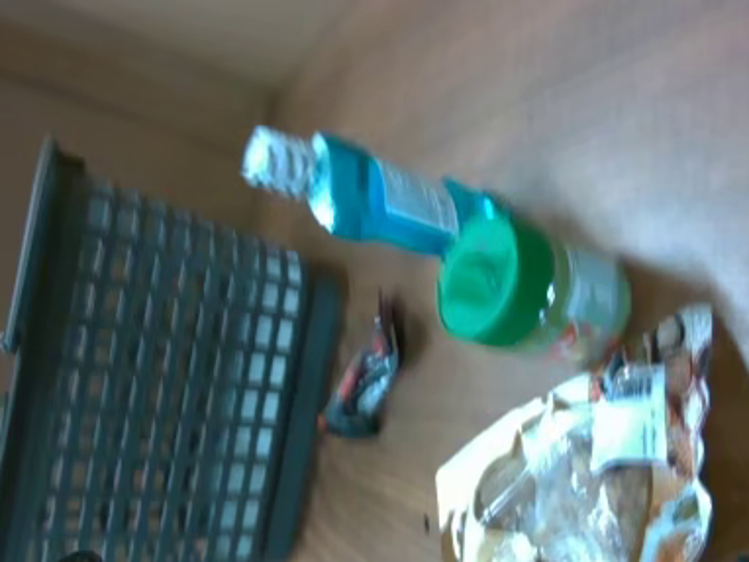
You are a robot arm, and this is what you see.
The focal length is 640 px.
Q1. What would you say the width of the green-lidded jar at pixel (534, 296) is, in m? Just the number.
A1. 0.055

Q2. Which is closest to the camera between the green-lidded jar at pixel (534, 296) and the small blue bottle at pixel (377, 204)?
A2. green-lidded jar

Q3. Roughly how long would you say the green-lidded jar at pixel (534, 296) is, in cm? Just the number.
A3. 10.0

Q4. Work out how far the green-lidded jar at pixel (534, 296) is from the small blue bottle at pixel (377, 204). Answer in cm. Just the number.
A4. 13.2

